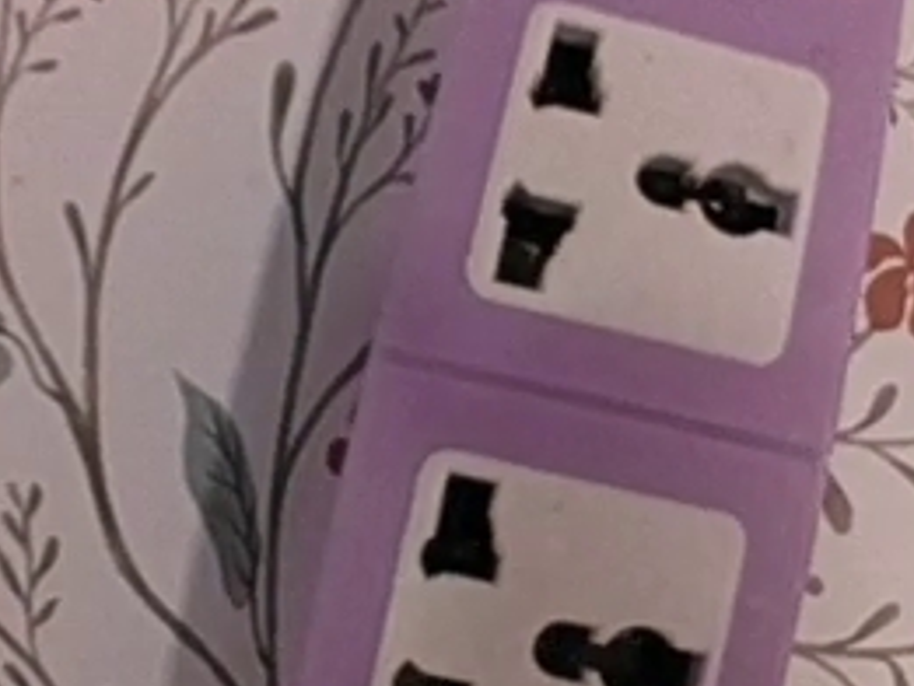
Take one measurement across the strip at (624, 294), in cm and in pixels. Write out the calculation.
Actual size ≈ 4.7 cm
Endpoints: (401, 248), (850, 341)
Apparent size = √((850 - 401)² + (341 - 248)²) = 459 px
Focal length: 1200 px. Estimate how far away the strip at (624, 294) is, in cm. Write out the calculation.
Depth = focal length × actual size / apparent size = 1200 × 4.7 / 459 = 12.3 cm
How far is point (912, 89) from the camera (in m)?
0.158
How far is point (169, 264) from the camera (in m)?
0.145
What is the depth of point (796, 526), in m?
0.121
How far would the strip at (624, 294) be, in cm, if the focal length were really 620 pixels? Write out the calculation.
Depth = focal length × actual size / apparent size = 620 × 4.7 / 459 = 6.3 cm
